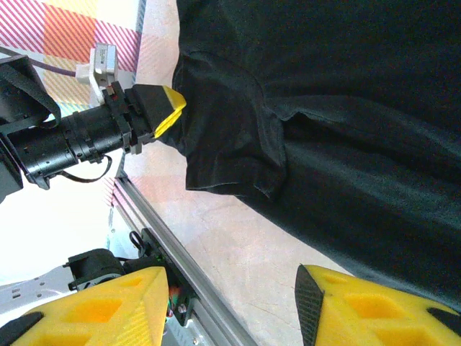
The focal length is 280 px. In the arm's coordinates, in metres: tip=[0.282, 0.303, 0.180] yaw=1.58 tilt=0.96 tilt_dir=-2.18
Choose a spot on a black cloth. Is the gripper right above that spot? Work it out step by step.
Black cloth: at (320, 118)
Going straight down, the gripper lands at: (406, 227)
Offset right in the picture ≈ -0.061 m
Offset up in the picture ≈ 0.087 m
Picture right, in the arm's axes = (cos(yaw), sin(yaw)) = (cos(1.58), sin(1.58)) = (-0.009, 1.000)
Picture up, in the arm's axes = (-sin(yaw), cos(yaw)) = (-1.000, -0.009)
Move = offset right × picture right + offset up × picture up = -0.061 × (-0.009, 1.000) + 0.087 × (-1.000, -0.009) = (-0.086, -0.062) m
Goal = tip + move = (0.282, 0.303) + (-0.086, -0.062) = (0.196, 0.241) m
Distance to move = √((-0.086)² + (-0.062)²) = 0.106 m
Lined up (within 0.02 m)? 0.106 ≥ 0.02, so no
